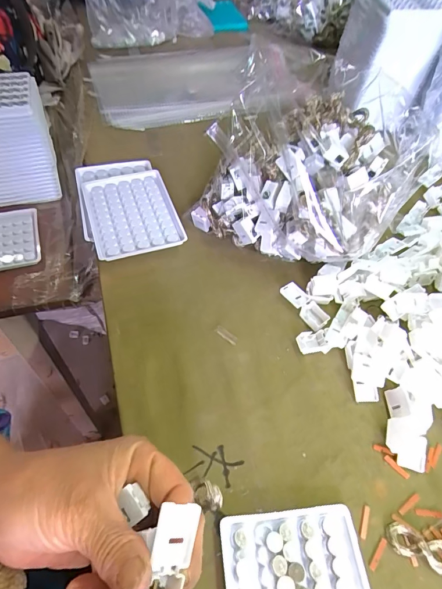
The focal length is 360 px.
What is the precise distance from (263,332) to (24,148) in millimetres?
357

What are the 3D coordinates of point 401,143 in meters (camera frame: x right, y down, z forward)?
(0.188, -0.157, 0.380)

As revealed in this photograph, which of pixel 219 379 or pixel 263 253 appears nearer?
pixel 219 379

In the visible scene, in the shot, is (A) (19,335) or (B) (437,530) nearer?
(B) (437,530)

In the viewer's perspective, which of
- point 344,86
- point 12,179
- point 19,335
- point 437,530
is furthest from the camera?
point 19,335

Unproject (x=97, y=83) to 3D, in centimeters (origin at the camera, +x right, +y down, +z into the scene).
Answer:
(-20.0, -34.2, 59.5)

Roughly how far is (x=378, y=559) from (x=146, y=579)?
18.6 cm

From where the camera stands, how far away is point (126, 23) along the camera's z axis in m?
0.701

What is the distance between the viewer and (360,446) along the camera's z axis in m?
0.293

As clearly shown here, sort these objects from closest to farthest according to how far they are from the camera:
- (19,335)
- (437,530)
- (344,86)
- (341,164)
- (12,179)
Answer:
(437,530), (341,164), (344,86), (12,179), (19,335)

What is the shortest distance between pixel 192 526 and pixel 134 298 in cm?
22.8

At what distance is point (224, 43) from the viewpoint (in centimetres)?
76.3

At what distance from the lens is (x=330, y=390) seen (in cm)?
31.9

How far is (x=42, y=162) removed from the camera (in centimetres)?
45.6

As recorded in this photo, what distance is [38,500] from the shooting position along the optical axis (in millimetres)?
181

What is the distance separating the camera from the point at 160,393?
1.007 ft

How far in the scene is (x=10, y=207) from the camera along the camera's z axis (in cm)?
47.2

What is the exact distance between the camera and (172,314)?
35.3 centimetres

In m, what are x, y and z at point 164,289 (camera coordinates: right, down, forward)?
(-0.057, -0.004, 0.365)

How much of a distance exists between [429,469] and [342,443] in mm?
71

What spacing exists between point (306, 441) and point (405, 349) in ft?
0.382

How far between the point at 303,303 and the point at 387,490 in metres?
0.174
